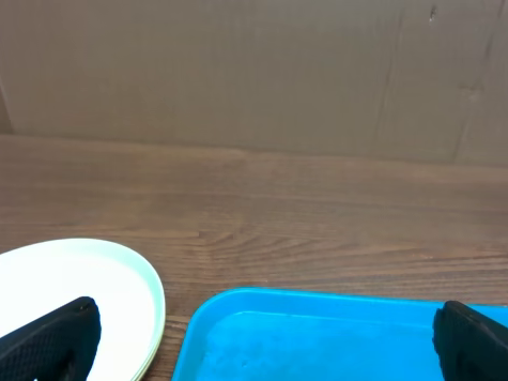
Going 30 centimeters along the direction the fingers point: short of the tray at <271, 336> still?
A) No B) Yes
A
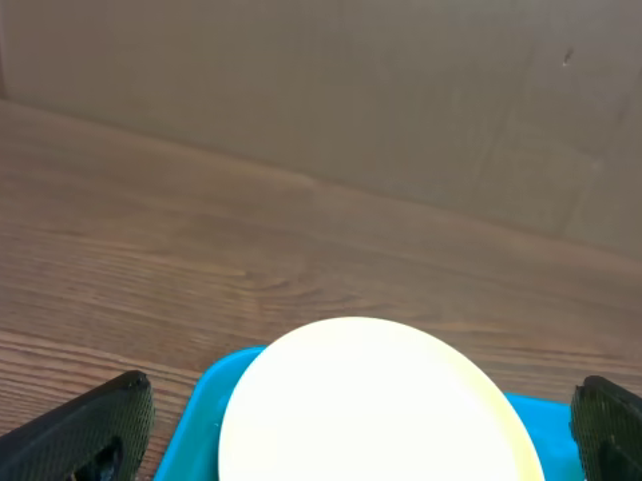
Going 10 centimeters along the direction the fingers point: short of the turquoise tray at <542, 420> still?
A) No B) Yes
B
